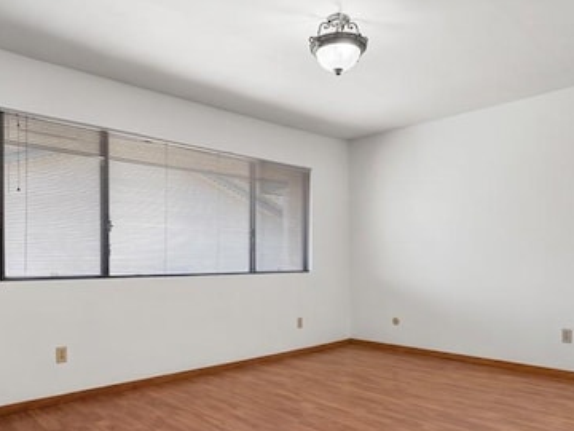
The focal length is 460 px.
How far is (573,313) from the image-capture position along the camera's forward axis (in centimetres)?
402

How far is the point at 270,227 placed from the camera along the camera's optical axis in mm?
5060

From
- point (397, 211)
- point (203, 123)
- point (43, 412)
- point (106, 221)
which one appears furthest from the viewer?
point (397, 211)

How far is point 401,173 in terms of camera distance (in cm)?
536

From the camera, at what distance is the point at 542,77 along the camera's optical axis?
3.92 m

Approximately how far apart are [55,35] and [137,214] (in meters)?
1.46

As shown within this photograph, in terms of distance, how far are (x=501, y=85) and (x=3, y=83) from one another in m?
3.93

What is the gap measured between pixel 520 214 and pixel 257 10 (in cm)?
314

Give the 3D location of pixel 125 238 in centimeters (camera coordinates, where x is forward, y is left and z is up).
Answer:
(379, 136, -20)

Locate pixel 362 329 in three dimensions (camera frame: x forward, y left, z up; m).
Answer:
(5.58, -0.94, -1.43)

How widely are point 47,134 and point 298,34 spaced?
6.58 ft

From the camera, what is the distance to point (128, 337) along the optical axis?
3.66 metres

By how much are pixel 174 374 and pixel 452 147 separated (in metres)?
3.60

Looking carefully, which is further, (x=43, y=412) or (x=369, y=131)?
(x=369, y=131)

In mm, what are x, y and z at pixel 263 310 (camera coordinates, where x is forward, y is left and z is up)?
(4748, 248, -1011)

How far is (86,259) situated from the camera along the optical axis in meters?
3.54

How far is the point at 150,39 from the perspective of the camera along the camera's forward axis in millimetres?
3117

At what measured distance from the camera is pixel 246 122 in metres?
4.80

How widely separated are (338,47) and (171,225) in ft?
7.27

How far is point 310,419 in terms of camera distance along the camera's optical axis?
2.95 m

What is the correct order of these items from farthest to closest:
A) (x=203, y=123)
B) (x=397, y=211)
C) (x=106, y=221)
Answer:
(x=397, y=211)
(x=203, y=123)
(x=106, y=221)

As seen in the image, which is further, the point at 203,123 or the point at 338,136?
the point at 338,136

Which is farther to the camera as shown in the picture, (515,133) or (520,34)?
(515,133)
